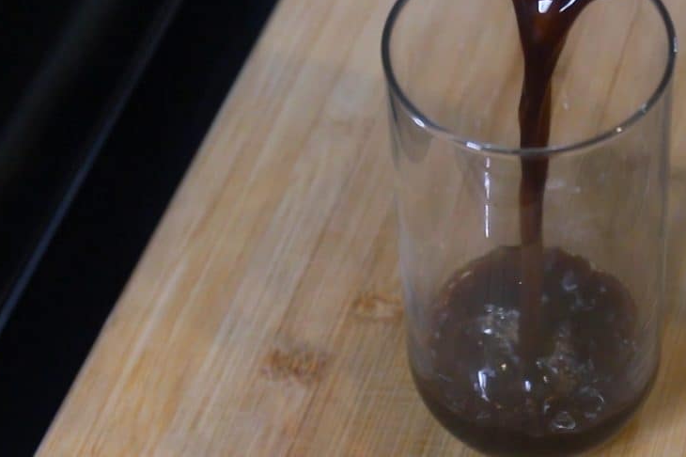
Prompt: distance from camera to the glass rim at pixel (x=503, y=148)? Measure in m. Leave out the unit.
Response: 0.455

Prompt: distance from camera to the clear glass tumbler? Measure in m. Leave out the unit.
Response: 0.511

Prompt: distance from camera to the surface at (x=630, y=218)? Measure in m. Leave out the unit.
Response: 0.509

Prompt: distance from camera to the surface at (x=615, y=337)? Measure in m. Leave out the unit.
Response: 0.526

